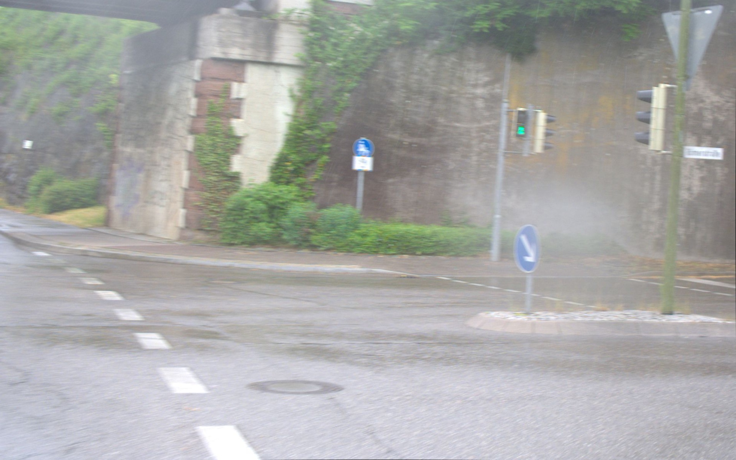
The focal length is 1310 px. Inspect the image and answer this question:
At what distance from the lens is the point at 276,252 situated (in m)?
28.6

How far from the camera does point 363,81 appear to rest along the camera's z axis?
3118 centimetres

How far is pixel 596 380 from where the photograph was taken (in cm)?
1209

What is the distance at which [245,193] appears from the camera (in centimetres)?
3132

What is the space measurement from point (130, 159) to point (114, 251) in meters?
9.36

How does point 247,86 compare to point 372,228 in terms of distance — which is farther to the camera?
point 247,86

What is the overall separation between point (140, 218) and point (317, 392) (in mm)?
26390

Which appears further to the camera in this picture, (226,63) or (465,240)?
(226,63)

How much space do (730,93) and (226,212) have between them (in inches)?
464

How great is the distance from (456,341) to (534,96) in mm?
15479

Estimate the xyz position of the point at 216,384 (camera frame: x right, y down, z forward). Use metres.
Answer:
(-1.25, 1.32, 10.97)

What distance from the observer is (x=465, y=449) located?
8530 mm

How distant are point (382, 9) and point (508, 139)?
5.23 metres

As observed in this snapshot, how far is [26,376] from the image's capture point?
11.3 meters

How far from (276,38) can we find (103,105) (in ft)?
59.5

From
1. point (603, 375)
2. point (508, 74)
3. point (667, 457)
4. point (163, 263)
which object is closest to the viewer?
point (667, 457)

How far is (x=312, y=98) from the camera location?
31.8m

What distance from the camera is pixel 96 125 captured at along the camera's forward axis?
1890 inches

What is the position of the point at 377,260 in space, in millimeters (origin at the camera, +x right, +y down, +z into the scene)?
(258, 747, 27946)

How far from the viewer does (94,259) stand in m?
29.0

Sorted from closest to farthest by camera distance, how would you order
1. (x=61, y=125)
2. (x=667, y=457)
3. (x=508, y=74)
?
(x=667, y=457), (x=508, y=74), (x=61, y=125)

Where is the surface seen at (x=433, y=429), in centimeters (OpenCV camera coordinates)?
(48, 143, 925)
